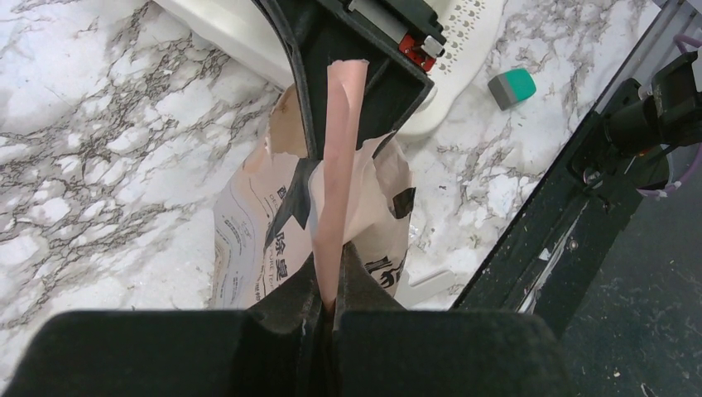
Which of point column 301, row 277 and point column 603, row 165 is the camera farther from?
point column 603, row 165
What's the range from the camera to point column 59, row 61? A rough figure will do.
0.35 m
Estimate the camera's range to point column 392, row 42. A rough figure will do.
0.16 m
Say how far point column 391, row 123 is from point column 423, row 239. A rough figure will do.
0.26 m
Point column 520, row 105 to point column 603, row 165, how far? A rough figure will do.
0.14 m
